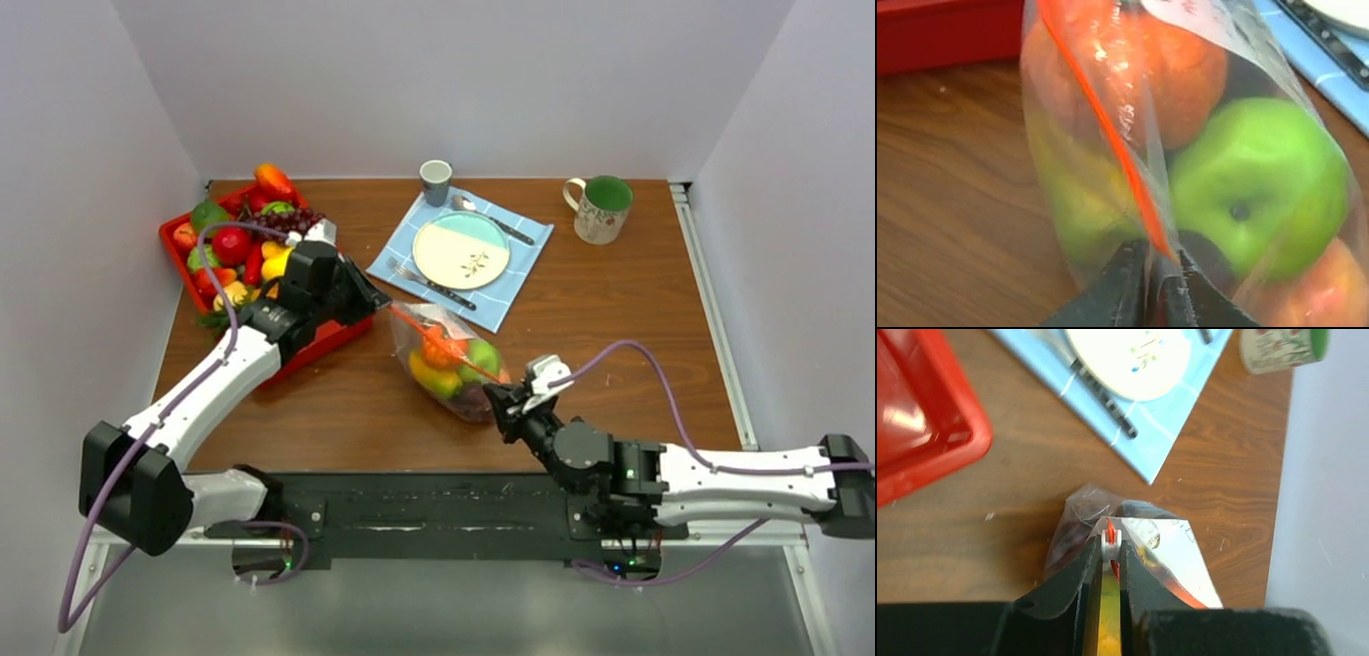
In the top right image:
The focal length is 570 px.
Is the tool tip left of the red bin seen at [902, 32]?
Nope

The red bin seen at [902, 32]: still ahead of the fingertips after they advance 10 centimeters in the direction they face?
Yep

